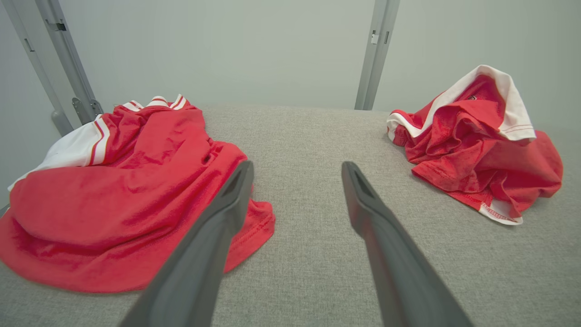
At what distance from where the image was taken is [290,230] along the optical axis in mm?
204

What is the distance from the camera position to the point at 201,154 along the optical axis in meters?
0.237

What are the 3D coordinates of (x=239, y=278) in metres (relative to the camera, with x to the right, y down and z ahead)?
(-0.039, 0.095, 0.170)

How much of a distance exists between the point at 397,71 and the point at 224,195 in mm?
703

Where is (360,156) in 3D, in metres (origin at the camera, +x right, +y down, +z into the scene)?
(0.094, -0.001, 0.299)

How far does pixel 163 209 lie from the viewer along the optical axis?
0.193 metres

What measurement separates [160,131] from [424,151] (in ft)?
1.095

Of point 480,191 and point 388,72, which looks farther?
point 388,72

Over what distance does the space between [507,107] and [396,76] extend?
1.551 ft

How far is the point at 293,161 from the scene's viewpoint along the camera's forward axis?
0.284m

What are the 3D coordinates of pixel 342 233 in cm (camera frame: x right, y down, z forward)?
(4.8, 7.1, 20.4)

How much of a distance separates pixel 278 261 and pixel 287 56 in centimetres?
57.7

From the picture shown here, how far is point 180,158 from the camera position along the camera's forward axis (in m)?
0.227

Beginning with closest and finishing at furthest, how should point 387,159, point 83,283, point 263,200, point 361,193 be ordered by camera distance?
point 361,193 → point 83,283 → point 263,200 → point 387,159

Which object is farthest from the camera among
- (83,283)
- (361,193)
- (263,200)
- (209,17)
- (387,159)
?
(209,17)

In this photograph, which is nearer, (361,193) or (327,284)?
(361,193)

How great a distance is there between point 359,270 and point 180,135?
0.253 metres

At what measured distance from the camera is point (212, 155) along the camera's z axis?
9.77 inches

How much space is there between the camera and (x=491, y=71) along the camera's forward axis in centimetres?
23.3

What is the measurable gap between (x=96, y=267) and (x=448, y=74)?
0.847 m

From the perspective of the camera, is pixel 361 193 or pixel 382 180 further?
pixel 382 180

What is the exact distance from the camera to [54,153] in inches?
10.17

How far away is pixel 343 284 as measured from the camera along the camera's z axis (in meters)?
0.171
